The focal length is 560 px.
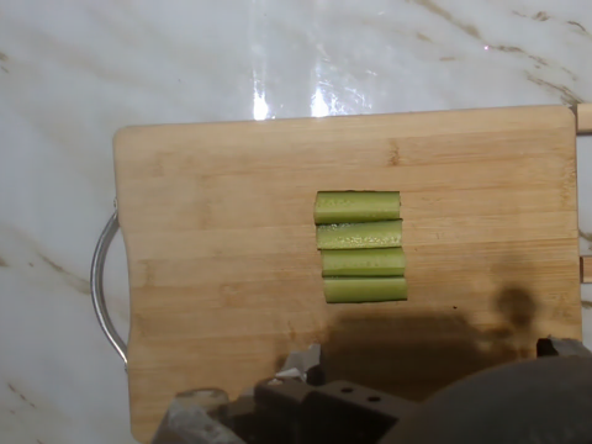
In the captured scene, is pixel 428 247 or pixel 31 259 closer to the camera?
pixel 428 247

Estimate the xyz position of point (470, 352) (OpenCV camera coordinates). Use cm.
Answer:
(12.8, 9.5, 40.3)

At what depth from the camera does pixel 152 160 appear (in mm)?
413

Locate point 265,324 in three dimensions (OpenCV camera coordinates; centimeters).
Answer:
(-2.2, 7.6, 41.1)

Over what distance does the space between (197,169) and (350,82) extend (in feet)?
0.434

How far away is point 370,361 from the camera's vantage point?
40.7 cm

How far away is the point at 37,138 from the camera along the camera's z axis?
0.437 metres

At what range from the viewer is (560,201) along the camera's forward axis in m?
0.396

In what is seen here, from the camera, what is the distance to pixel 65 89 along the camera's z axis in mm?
435

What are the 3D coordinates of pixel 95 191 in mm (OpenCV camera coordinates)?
(-152, -23, 435)

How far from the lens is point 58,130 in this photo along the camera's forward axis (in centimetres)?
43.6

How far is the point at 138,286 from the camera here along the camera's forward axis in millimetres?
417

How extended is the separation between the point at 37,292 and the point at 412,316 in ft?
0.932

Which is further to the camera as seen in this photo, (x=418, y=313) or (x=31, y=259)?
(x=31, y=259)

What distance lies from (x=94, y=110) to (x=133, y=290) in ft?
0.458

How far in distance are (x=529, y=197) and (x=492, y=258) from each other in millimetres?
51

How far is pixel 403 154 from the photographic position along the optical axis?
40.2 cm

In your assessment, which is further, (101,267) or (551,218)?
(101,267)

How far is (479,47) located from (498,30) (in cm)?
1.9

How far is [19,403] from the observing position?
441 millimetres

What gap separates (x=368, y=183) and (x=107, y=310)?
0.220 m
